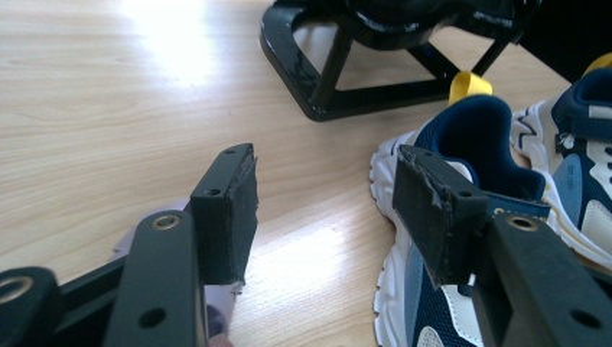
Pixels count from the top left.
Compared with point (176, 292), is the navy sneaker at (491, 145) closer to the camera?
no
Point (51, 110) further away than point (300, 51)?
no
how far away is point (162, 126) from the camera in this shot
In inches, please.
10
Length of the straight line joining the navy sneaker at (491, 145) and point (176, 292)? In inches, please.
9
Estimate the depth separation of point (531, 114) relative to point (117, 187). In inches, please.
6
